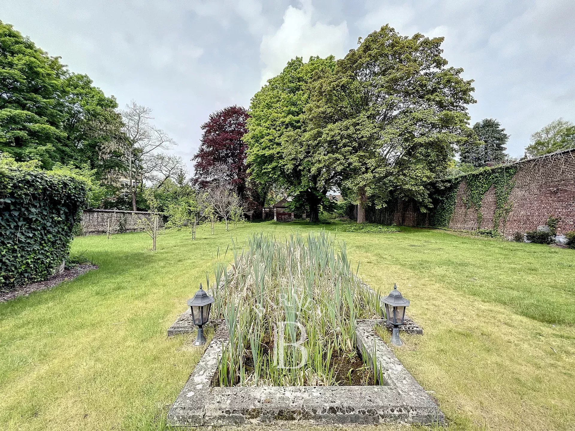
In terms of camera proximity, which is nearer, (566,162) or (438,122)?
(566,162)

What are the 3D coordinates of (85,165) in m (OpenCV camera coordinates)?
(-11.13, -2.74, 11.87)

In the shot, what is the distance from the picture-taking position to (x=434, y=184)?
12.5 metres

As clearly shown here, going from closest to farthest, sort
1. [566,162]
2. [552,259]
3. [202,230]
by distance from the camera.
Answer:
[552,259]
[566,162]
[202,230]

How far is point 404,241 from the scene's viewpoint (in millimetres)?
8664

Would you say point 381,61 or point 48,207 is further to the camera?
point 381,61

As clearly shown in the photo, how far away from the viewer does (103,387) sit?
154cm

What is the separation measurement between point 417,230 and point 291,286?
40.6 ft

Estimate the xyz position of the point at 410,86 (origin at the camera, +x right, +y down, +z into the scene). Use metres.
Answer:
(6.30, -6.62, 11.08)

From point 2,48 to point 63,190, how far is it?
15.2 metres

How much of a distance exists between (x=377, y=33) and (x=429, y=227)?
1131 centimetres

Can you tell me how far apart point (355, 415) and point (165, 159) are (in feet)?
64.2

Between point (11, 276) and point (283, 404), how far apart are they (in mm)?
4541

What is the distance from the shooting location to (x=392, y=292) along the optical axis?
2107mm

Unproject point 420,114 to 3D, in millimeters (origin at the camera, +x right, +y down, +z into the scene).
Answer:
(6254, -4756, 10180)

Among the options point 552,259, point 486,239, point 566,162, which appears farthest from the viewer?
point 486,239

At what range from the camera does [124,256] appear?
5.91 m

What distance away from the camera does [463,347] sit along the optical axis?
6.63 feet

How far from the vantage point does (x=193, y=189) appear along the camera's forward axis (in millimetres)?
17078

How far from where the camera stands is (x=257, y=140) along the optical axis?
55.7ft

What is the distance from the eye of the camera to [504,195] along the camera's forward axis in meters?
8.78

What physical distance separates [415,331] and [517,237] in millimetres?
9303

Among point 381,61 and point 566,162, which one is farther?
point 381,61
